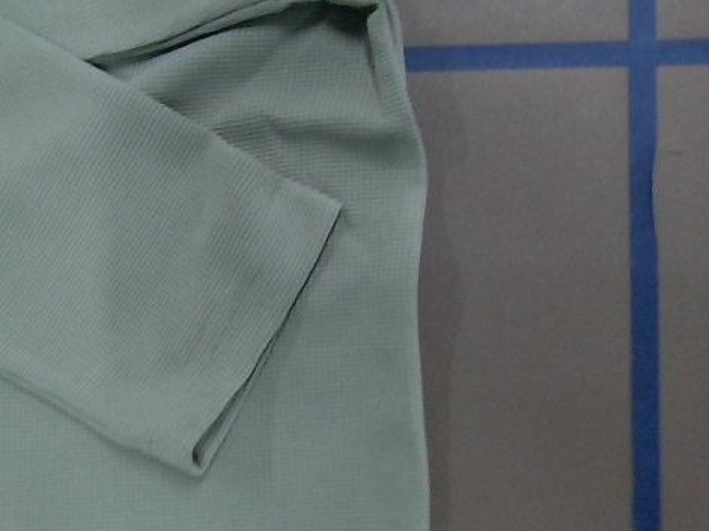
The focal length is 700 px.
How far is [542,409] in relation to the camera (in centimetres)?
24.7

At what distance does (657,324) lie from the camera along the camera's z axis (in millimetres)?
247

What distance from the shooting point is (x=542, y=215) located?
251 mm

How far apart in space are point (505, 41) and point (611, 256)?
87mm

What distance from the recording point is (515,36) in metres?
0.257

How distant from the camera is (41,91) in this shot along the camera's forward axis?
0.258 m

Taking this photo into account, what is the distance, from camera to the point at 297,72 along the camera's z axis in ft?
0.836

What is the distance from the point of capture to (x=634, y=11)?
0.835ft

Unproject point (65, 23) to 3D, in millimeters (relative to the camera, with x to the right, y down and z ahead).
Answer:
(-109, -91, 261)

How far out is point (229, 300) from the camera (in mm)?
251

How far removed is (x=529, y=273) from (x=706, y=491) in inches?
3.84

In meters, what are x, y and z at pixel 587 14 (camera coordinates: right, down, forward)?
(0.085, -0.091, 0.256)

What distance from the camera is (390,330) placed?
25.1cm

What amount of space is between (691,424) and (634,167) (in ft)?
0.304

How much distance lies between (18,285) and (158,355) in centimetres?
5.9

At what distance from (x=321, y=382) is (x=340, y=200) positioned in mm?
66

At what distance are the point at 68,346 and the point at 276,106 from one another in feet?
0.381

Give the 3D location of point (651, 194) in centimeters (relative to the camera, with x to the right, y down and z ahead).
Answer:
(10.5, -2.5, 24.9)
